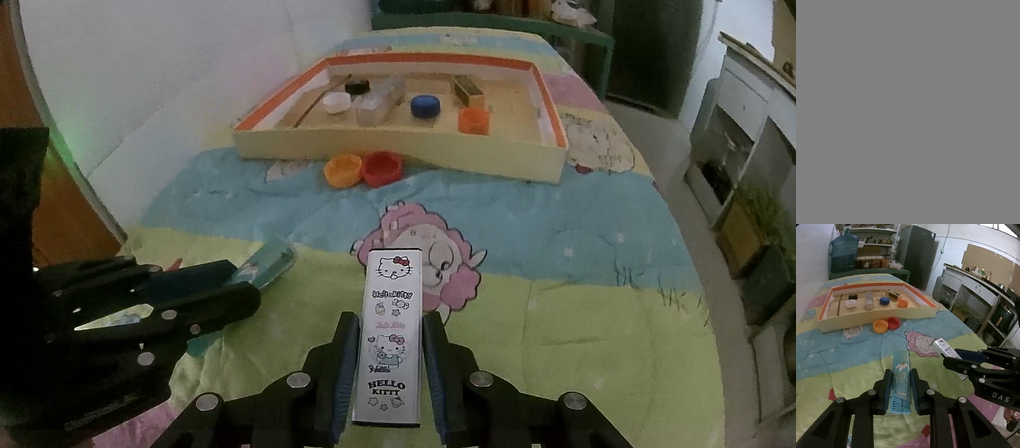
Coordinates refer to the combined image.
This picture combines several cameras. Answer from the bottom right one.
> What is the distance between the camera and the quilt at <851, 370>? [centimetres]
13.4 centimetres
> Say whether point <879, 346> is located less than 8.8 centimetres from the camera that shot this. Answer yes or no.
no
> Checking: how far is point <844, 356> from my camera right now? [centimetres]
14.8 centimetres
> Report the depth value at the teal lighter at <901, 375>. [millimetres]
116 millimetres
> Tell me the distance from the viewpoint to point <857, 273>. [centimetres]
74.9 centimetres
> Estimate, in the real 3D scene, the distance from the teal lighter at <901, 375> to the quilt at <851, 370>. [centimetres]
7.8 centimetres
